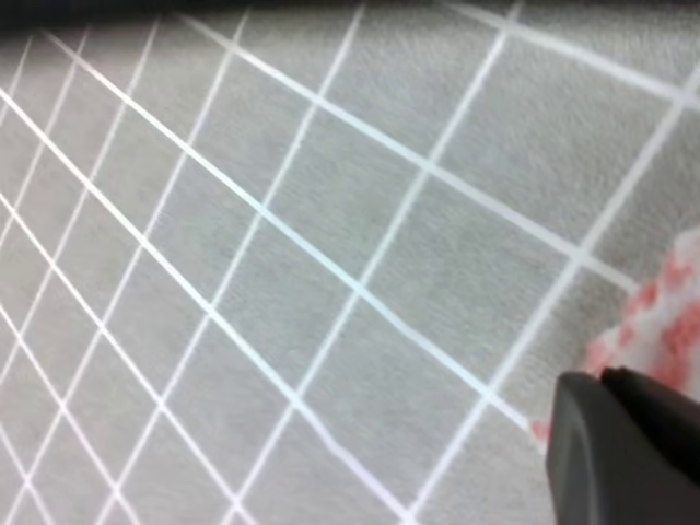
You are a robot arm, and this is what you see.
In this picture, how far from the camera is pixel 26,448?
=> 30cm or so.
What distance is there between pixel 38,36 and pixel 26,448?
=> The distance is about 20cm.
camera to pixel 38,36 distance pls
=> About 32cm from the camera.
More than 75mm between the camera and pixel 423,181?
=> Yes
